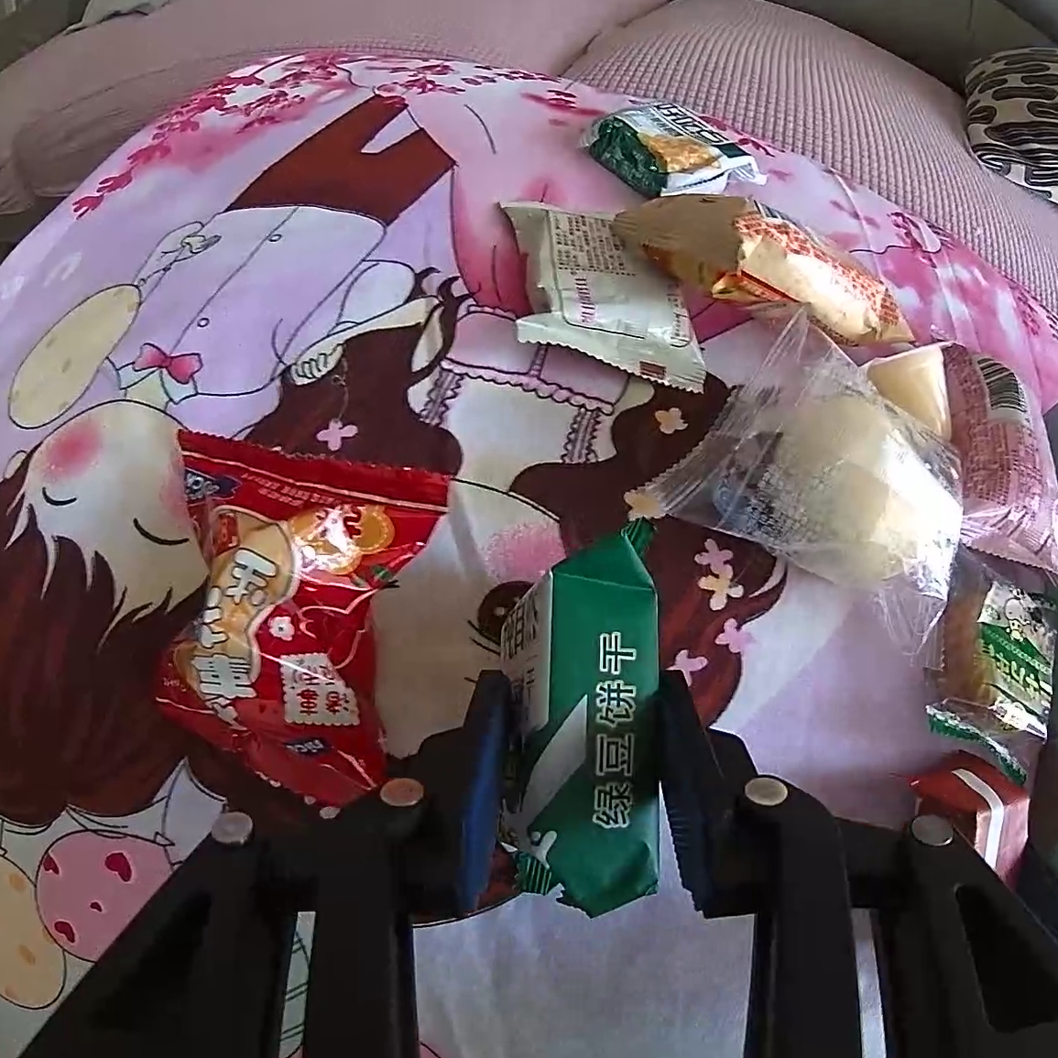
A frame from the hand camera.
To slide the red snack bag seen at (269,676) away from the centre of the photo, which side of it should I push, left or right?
Right

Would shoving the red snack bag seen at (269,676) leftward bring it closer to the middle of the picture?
No

